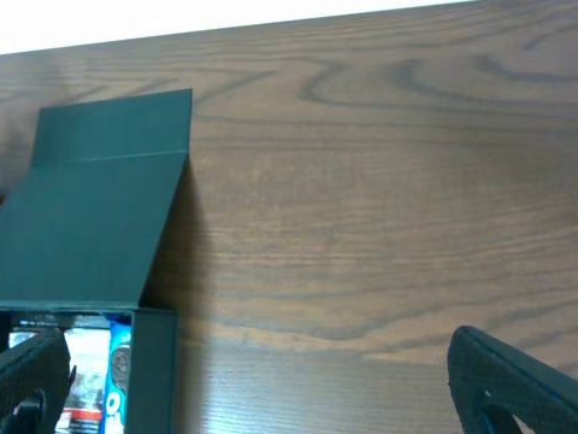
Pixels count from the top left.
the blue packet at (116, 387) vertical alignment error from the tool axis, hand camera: 19.5 centimetres down
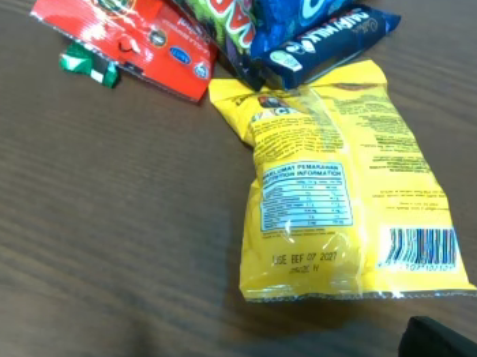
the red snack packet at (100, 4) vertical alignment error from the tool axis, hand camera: 5.1 centimetres up
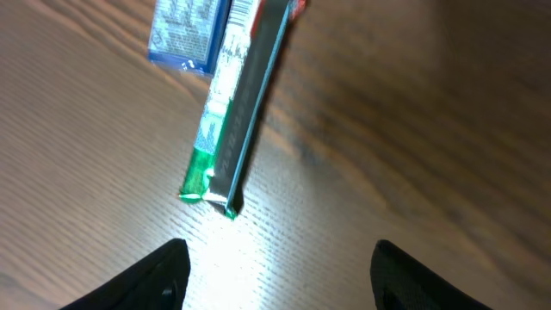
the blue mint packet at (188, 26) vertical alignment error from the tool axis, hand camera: 6.9 centimetres up
